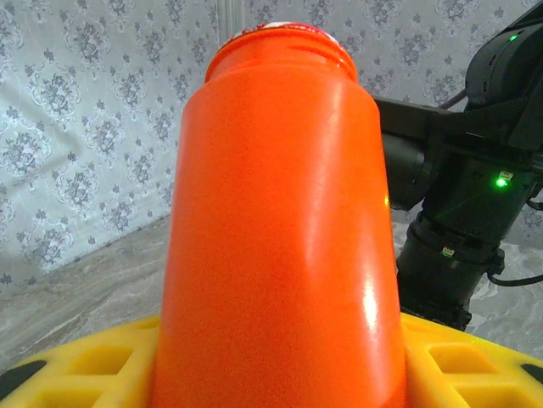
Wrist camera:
With point x=462, y=277 set to zero depth, point x=123, y=230 sits at 0.328 meters.
Of point x=86, y=260 and point x=314, y=63, the camera is closer to point x=314, y=63.
Checking point x=361, y=392 against point x=410, y=158, the farther from the camera turns out to be point x=410, y=158.
The picture puts point x=489, y=378 at a depth of 0.056 meters.
